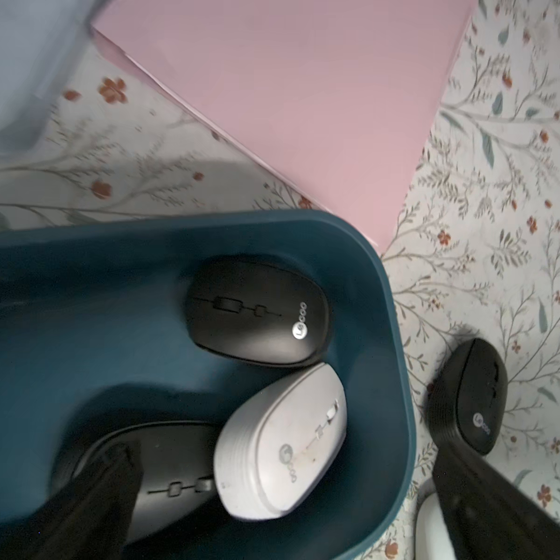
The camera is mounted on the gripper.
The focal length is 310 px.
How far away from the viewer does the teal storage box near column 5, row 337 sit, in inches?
6in or so.
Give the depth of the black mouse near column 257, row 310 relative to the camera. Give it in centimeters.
Looks like 18cm.
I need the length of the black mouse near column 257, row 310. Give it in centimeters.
Around 9cm long.
